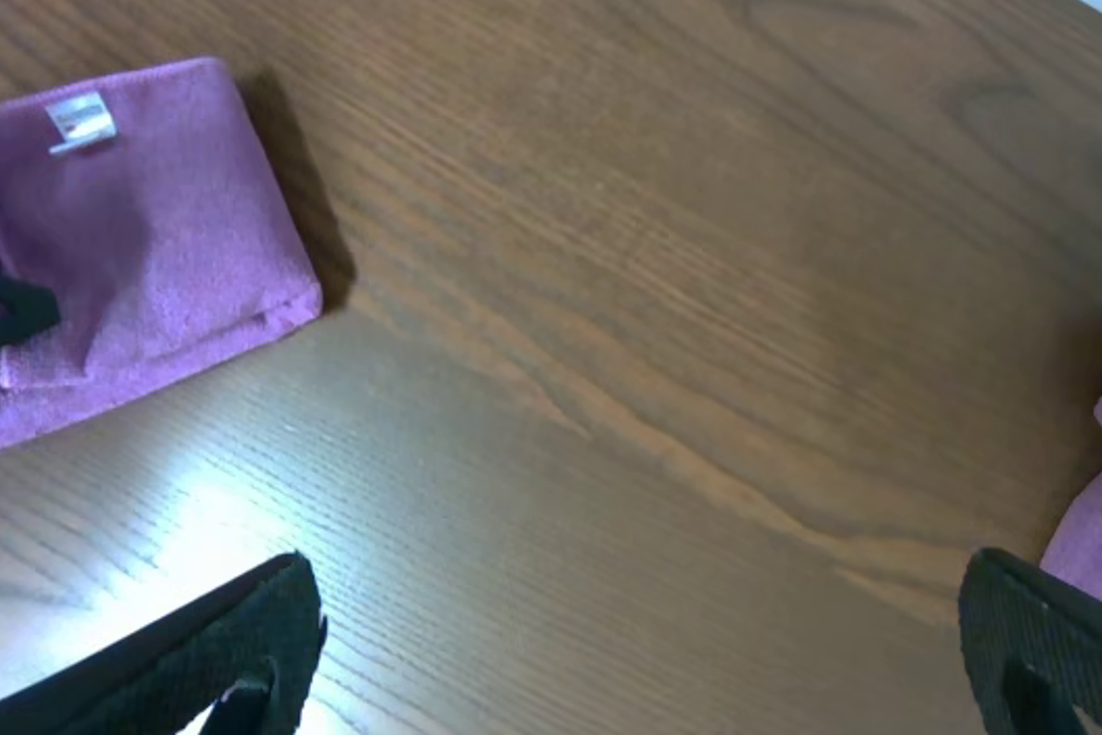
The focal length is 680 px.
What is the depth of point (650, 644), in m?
0.33
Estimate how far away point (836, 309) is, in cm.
35.3
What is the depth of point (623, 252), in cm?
34.7
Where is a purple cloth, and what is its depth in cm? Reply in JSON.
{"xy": [142, 223], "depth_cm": 29.3}
